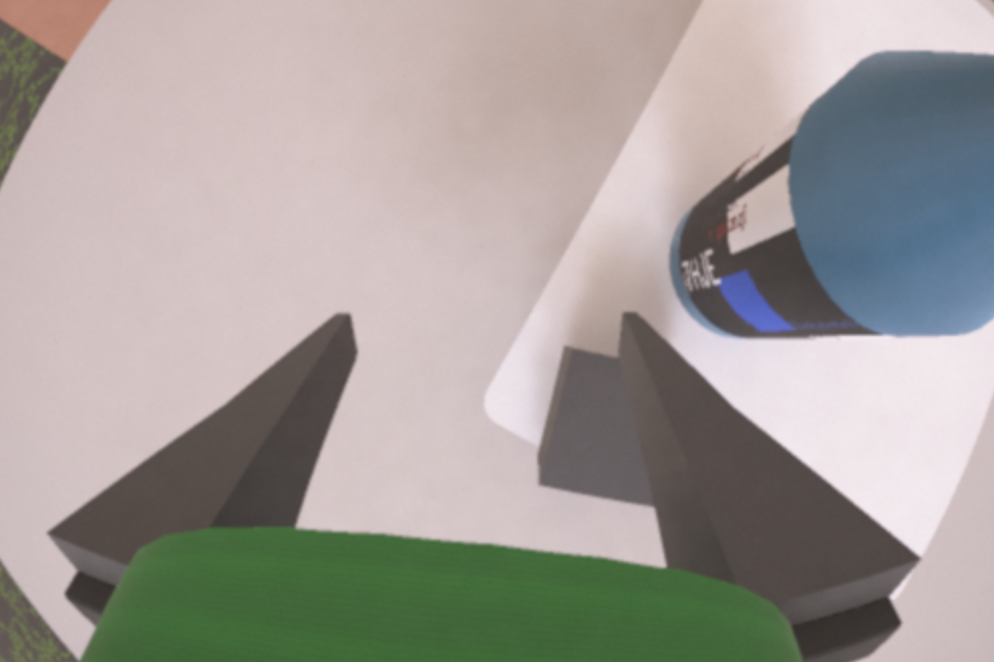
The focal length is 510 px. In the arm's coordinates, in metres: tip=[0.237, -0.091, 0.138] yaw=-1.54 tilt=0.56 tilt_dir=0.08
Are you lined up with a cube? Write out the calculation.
Cube: at (592, 433)
Spot straight below the gripper: (502, 334)
Gap right in the image ≈ 0.031 m
Gap up in the image ≈ -0.032 m
Image right, in the arm's axes = (cos(yaw), sin(yaw)) = (cos(-1.54), sin(-1.54)) = (0.031, -1.000)
Image up, in the arm's axes = (-sin(yaw), cos(yaw)) = (1.000, 0.031)
Move = gap right * image right + gap up * image up = 0.031 * (0.031, -1.000) + (-0.032) * (1.000, 0.031) = (-0.031, -0.032) m
Goal = tip + move = (0.237, -0.091) + (-0.031, -0.032) = (0.206, -0.123) m
Distance to move = sqrt((-0.031)^2 + (-0.032)^2) = 0.045 m
Lined up (within 0.02 m)? 0.045 >= 0.02, so no
